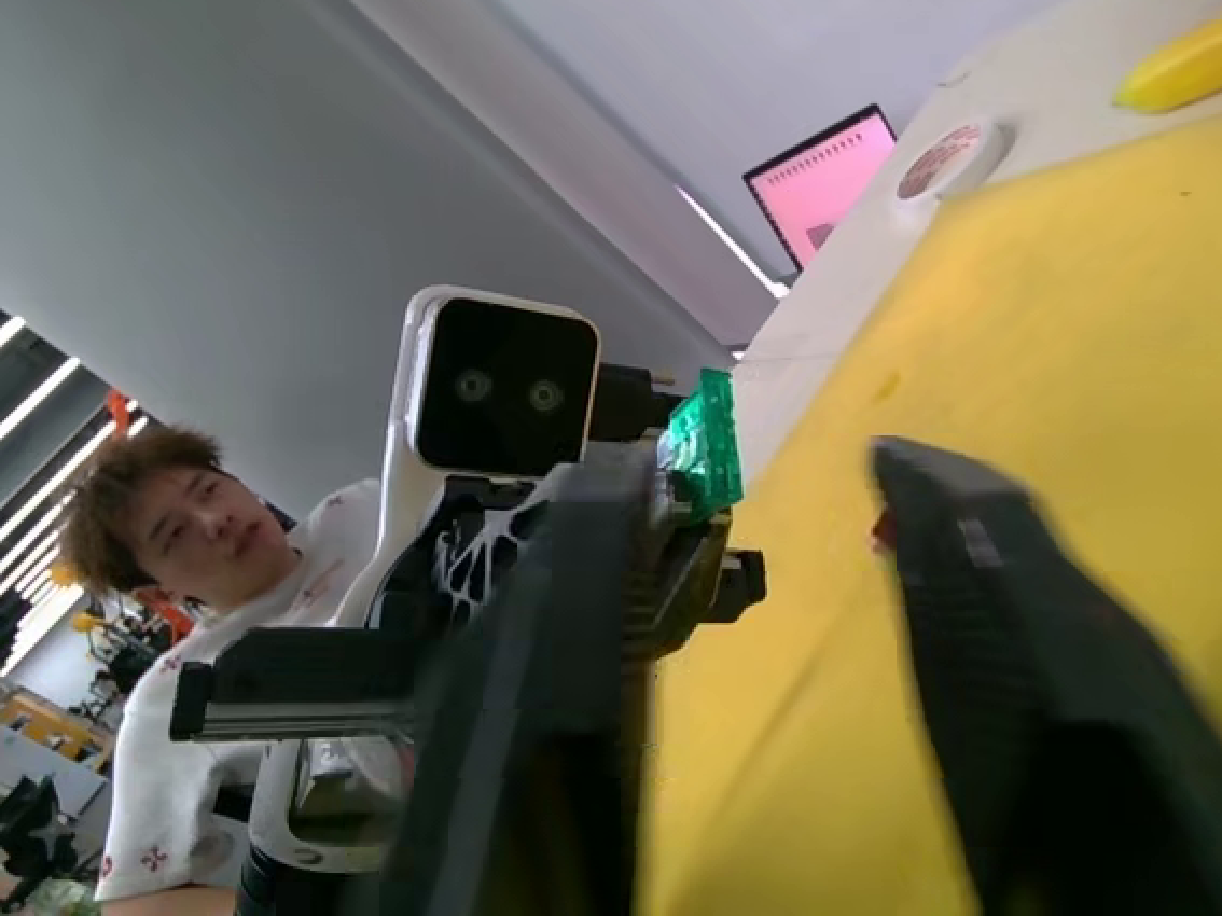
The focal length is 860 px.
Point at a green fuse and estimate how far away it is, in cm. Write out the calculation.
Location: (697, 447)
Edge pixels: (692, 394), (705, 519)
Size in the image = √((705 − 692)² + (519 − 394)²) = 126 px
Physical size ≈ 1.5 cm
Depth = focal length × physical size / size in the image = 860 × 1.5 / 126 = 10.2 cm
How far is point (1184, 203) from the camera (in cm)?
38.9
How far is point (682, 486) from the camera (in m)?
0.104
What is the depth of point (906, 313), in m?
0.547
